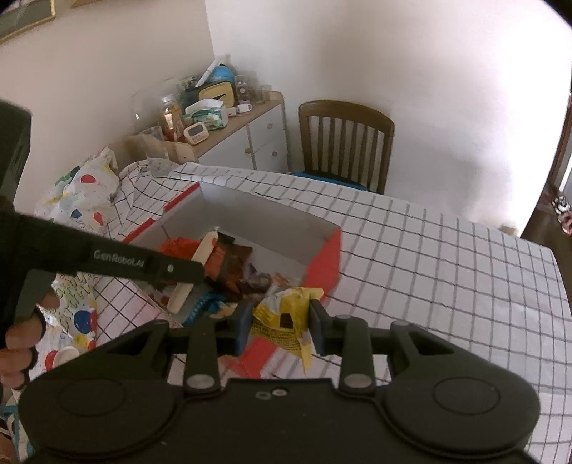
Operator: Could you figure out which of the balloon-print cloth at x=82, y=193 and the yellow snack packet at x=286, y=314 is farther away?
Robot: balloon-print cloth
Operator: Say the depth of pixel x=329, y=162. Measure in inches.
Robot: 46
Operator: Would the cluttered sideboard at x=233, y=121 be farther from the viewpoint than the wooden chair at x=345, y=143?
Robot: No.
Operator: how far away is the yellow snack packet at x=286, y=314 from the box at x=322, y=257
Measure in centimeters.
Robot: 18
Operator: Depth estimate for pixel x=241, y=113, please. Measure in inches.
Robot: 38
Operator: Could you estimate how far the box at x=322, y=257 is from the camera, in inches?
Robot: 12
